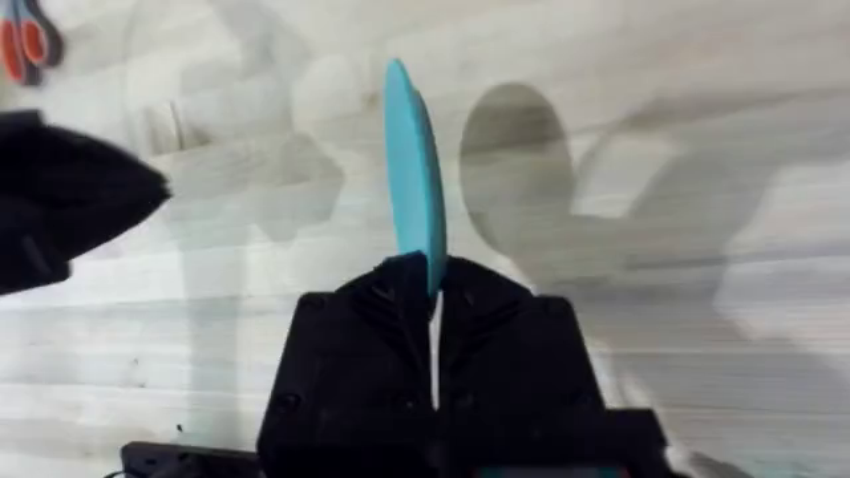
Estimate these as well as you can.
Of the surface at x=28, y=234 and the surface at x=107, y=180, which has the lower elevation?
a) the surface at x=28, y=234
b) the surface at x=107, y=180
b
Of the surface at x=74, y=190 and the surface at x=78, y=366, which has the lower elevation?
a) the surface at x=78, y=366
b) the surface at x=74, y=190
a
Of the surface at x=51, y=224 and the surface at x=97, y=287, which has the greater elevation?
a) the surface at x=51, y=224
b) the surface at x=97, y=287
a
